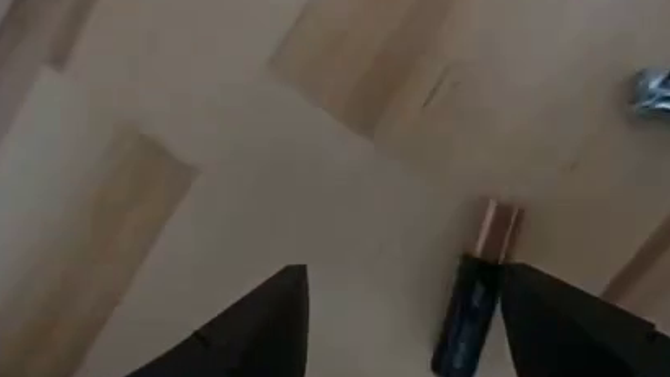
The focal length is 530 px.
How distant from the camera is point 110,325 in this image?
13.8 centimetres

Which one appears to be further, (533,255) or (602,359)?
(533,255)

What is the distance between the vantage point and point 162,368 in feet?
0.21

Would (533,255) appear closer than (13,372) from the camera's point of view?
Yes

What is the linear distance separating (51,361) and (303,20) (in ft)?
0.37

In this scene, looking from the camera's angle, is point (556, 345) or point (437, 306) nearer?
point (556, 345)

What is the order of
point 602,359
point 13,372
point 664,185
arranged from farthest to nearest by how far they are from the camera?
1. point 13,372
2. point 664,185
3. point 602,359

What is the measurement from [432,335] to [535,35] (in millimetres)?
72

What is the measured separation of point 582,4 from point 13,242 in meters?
0.15

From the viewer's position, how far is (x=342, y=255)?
12.5 centimetres

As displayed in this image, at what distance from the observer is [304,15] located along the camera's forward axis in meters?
0.12

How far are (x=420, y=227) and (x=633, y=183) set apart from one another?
4.7cm

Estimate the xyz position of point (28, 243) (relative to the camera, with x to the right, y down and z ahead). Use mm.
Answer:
(-79, 14, 138)

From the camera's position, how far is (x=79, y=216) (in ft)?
0.44

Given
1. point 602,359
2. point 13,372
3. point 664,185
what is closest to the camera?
point 602,359

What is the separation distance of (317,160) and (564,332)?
0.07 meters

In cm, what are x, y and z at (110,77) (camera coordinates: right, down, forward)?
(-5.3, -2.6, 12.7)

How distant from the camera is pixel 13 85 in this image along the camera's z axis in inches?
5.15

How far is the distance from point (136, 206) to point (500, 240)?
0.09 m

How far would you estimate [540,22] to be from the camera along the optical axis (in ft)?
0.36

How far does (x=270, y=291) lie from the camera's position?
90mm

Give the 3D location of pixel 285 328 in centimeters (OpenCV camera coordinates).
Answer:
(-0.8, 2.2, 8.1)

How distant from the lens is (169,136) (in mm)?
127
